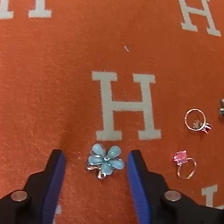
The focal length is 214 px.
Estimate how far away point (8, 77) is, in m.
0.14
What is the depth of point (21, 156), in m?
0.13
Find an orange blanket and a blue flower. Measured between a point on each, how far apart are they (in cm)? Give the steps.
Orange blanket: at (33, 46), depth ≈ 14.4 cm
Blue flower: at (105, 158), depth ≈ 14.0 cm
Offset across the image ≈ 9.3 cm
Depth offset = 14.4 - 14.0 = 0.4 cm
Straight-line distance = √(offset across the image² + depth offset²) = √(9.3² + 0.4²) = 9.3 cm
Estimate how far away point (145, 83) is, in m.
0.15
